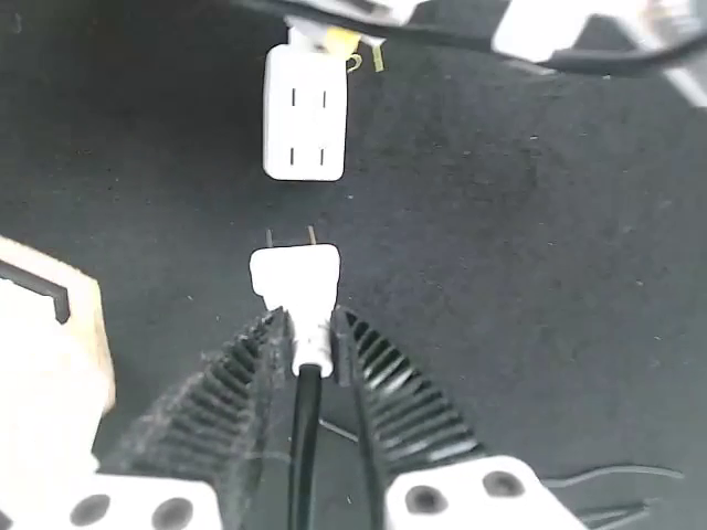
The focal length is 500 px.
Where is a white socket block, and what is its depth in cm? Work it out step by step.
Pixel: (304, 126)
Opposite edges: (303, 179), (306, 47)
Size in pixels = √((306 - 303)² + (179 - 47)²) = 132 px
Actual size ≈ 4.7 cm
Distance from the camera = focal length × actual size / size in pixels = 500 × 4.7 / 132 = 17.8 cm
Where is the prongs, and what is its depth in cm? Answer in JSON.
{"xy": [313, 235], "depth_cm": 22.2}
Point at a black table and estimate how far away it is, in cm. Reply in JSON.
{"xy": [552, 277], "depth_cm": 27.0}
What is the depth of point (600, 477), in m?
0.34
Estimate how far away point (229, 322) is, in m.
0.23
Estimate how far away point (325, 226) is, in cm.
22.3
